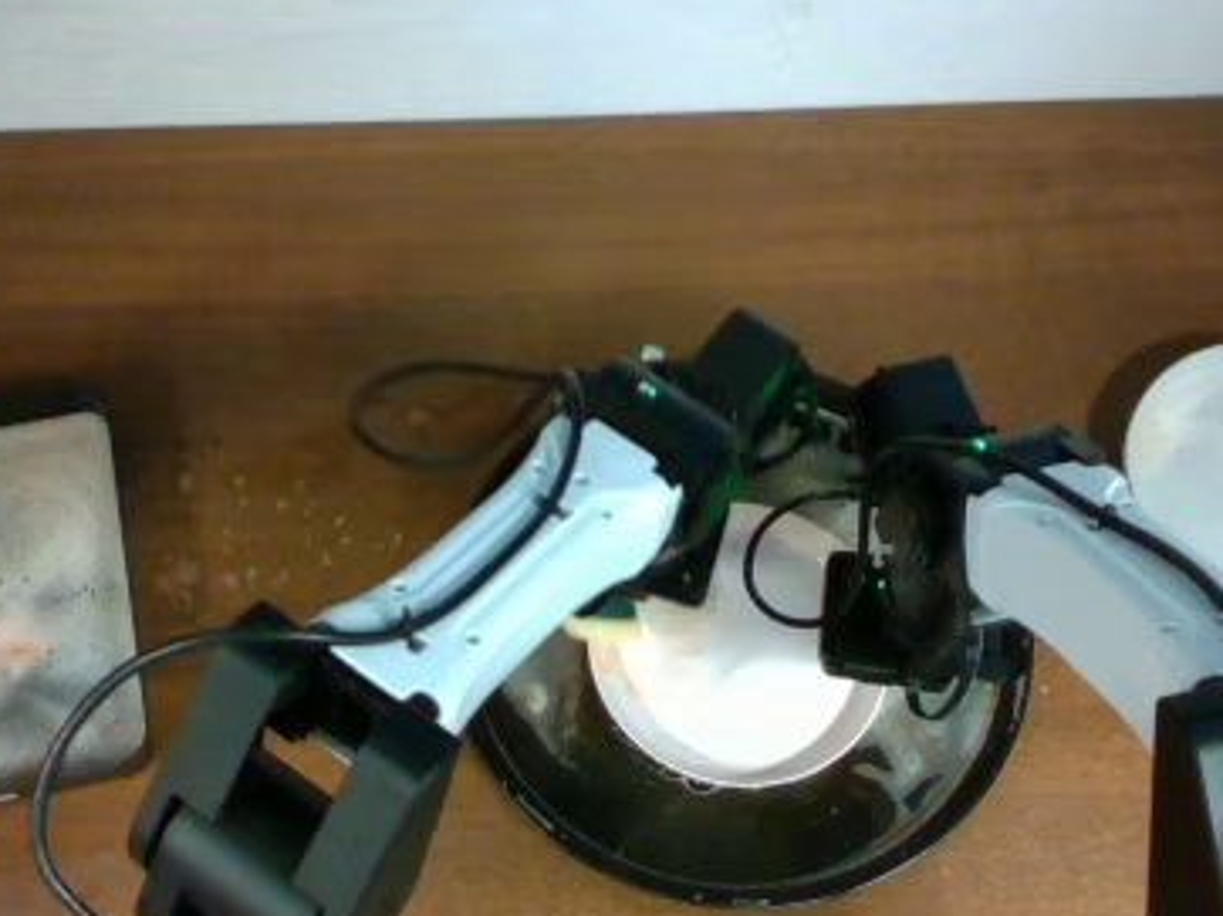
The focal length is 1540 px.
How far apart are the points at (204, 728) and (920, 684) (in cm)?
45.5
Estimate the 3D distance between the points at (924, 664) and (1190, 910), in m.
0.339
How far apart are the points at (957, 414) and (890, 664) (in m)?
0.152
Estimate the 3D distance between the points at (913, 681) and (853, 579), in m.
0.065
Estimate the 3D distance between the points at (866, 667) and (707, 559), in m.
0.105
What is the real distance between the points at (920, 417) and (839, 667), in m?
0.158
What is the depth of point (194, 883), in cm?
55.2
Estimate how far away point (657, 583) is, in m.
0.840
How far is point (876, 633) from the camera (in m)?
0.844
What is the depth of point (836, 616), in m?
0.848
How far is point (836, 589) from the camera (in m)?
0.854
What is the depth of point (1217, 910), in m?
0.486
